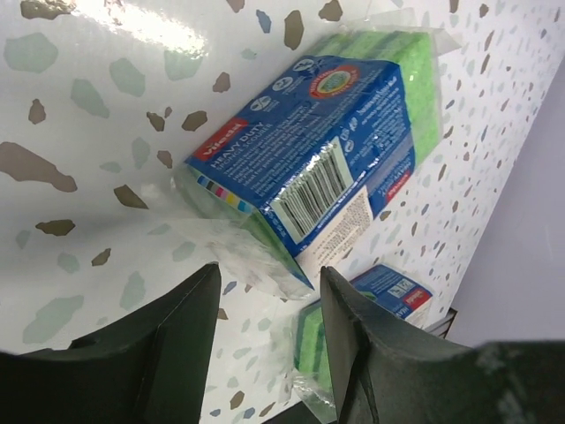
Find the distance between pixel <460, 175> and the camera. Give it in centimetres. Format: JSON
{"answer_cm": 43.2}
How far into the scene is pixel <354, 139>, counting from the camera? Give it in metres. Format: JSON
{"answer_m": 0.147}
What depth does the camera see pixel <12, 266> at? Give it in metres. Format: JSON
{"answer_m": 0.136}
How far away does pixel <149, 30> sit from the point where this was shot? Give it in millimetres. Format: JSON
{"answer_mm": 137}
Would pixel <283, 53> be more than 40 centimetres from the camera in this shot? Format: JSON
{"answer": false}
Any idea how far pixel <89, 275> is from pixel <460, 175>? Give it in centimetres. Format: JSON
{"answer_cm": 42.1}
